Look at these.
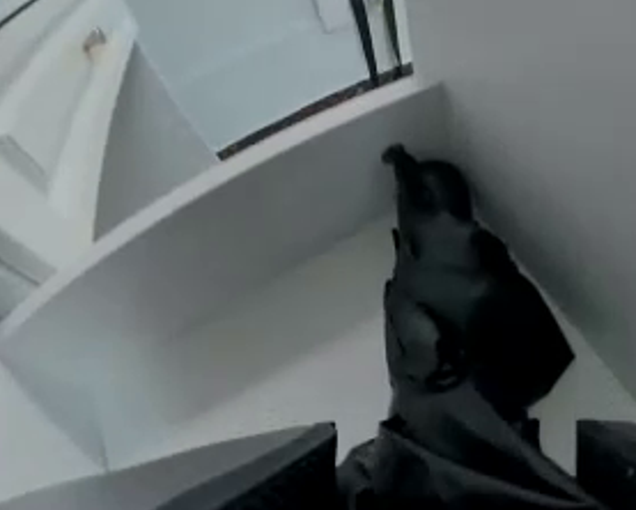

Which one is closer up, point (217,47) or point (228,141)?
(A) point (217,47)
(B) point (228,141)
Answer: A
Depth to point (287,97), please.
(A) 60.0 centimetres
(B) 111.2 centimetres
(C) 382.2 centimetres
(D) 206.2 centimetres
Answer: B
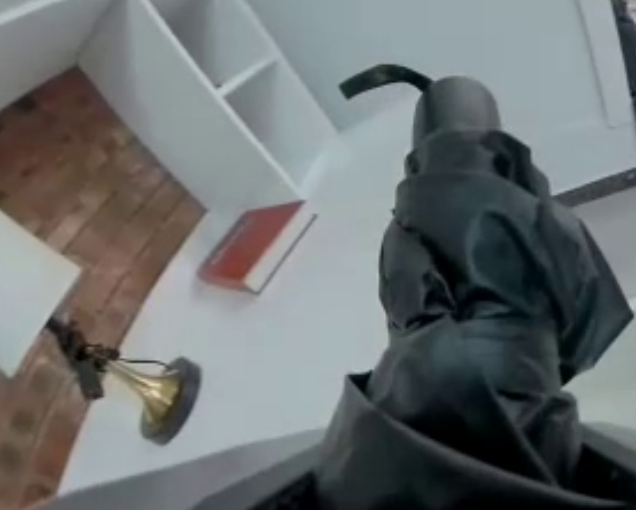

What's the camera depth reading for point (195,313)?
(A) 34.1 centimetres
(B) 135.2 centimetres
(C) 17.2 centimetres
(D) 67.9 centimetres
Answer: D
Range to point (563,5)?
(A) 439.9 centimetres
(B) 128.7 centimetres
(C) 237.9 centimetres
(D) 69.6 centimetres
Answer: D
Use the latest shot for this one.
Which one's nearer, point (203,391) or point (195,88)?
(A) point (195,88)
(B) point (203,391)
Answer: B
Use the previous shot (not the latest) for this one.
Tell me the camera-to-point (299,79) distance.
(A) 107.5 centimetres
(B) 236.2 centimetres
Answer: A
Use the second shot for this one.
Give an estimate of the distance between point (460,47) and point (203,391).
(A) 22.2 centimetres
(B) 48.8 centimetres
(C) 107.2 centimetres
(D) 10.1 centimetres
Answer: C
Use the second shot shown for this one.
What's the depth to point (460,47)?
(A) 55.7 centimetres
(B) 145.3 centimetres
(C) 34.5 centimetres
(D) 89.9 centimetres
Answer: D
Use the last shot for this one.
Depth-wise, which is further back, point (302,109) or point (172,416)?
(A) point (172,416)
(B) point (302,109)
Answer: B
